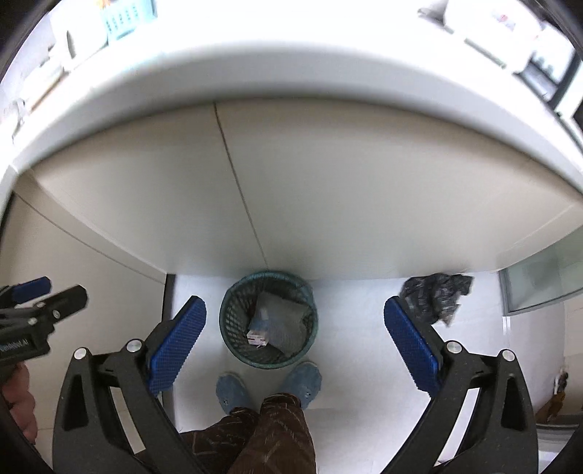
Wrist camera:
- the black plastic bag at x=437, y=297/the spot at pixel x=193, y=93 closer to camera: spot at pixel x=193, y=93
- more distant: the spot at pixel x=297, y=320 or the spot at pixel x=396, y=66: spot at pixel x=297, y=320
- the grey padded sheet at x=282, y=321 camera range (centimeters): 64.6
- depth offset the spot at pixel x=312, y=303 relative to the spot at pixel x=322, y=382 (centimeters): -11.7
